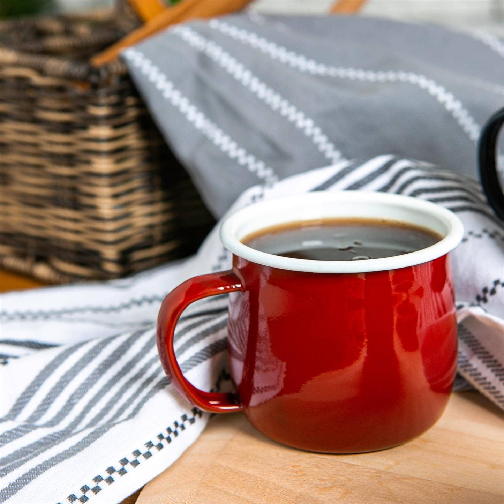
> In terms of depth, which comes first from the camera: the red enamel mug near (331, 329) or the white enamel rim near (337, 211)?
The red enamel mug.
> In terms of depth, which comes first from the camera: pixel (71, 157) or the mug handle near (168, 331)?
The mug handle near (168, 331).
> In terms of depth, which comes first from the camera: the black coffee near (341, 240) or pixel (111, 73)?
The black coffee near (341, 240).
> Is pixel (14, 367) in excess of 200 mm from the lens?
Yes.
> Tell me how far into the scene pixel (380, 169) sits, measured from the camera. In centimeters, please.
46.3 cm.
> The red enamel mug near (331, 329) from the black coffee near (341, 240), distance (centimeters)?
5.1 cm.
